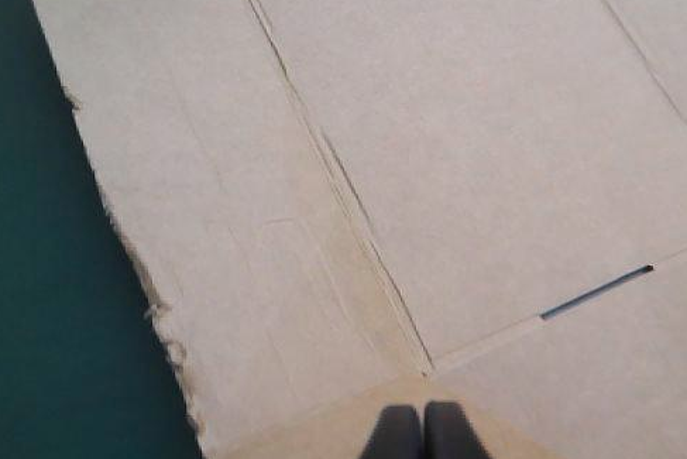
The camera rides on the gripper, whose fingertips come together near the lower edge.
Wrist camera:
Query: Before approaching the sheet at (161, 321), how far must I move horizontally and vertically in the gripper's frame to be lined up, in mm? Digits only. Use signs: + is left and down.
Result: (+106, +52)
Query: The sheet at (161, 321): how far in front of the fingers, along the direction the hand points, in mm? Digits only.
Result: 168
